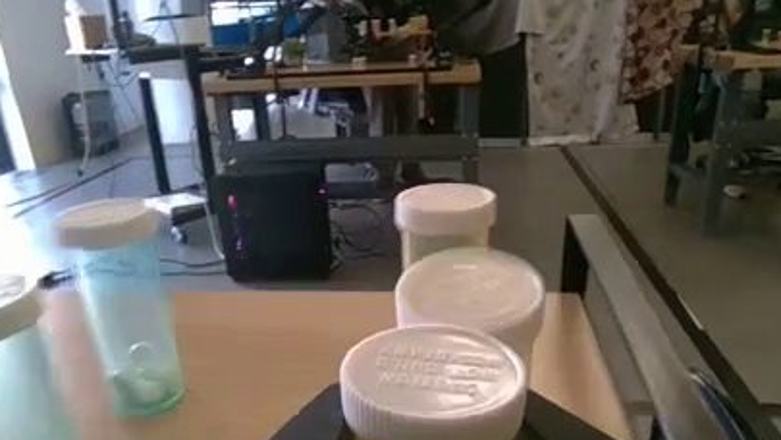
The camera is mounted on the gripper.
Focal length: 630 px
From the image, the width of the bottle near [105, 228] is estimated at 0.9in.
